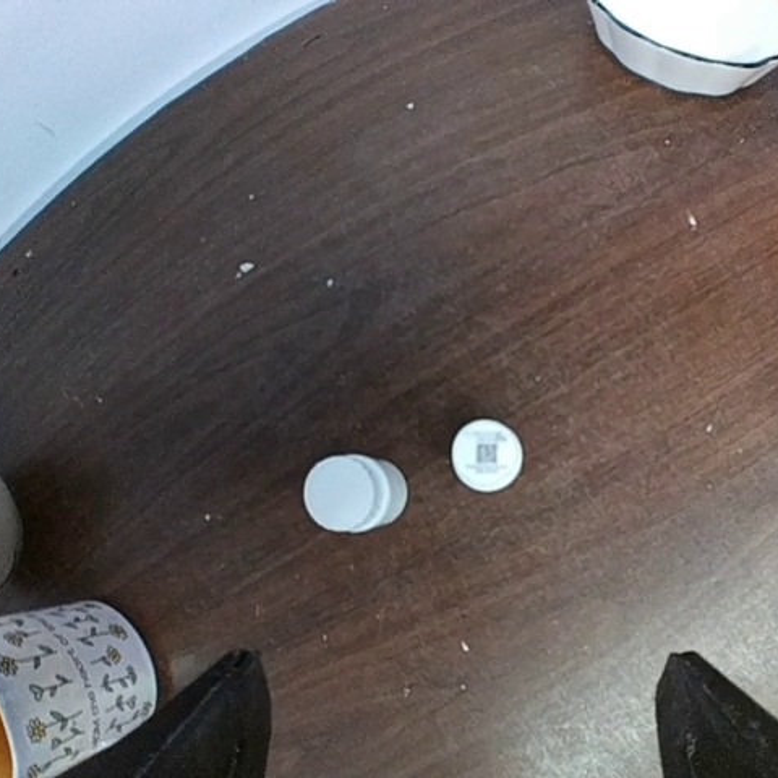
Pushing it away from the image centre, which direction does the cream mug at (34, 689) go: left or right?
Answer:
left
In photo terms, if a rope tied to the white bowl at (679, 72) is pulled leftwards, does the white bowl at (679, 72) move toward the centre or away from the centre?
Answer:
toward the centre
